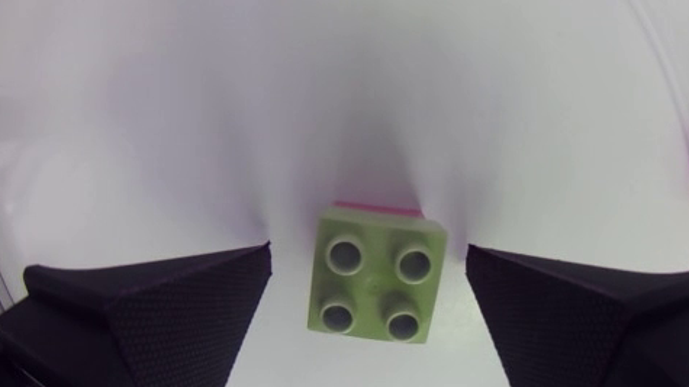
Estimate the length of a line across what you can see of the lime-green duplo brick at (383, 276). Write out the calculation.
True size ≈ 3.2 cm
Edges: (313, 267), (438, 284)
Size in the image = √((438 − 313)² + (284 − 267)²) = 126 px
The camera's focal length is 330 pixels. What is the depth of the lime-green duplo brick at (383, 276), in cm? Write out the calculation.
Depth = focal length × true size ÷ size in the image = 330 × 3.2 ÷ 126 = 8.4 cm
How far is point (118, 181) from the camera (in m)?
0.117
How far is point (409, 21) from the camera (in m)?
0.108
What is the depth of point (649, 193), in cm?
11.4
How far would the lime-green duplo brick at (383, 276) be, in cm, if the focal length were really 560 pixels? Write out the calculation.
Depth = focal length × true size ÷ size in the image = 560 × 3.2 ÷ 126 = 14.2 cm
